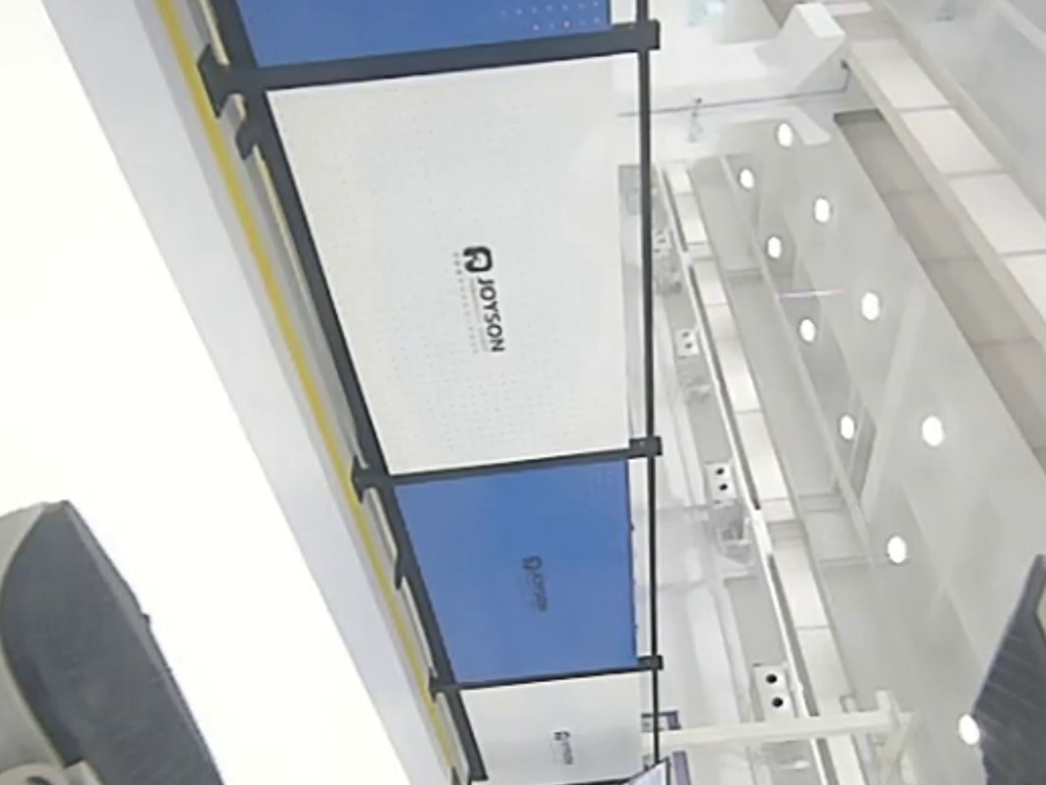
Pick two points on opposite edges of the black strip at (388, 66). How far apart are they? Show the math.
True span: about 108.6 cm
Opposite edges: (229, 85), (661, 35)
Span in the image = sqrt((661 - 229)^2 + (85 - 35)^2) = 435 px
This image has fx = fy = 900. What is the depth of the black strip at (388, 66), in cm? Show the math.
Distance = focal length * true span / span in the image = 900 * 108.6 / 435 = 224.7 cm
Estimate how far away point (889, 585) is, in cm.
626.5
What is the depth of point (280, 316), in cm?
254.9
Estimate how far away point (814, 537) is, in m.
6.621
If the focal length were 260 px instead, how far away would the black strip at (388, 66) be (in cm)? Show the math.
Distance = focal length * true span / span in the image = 260 * 108.6 / 435 = 64.9 cm
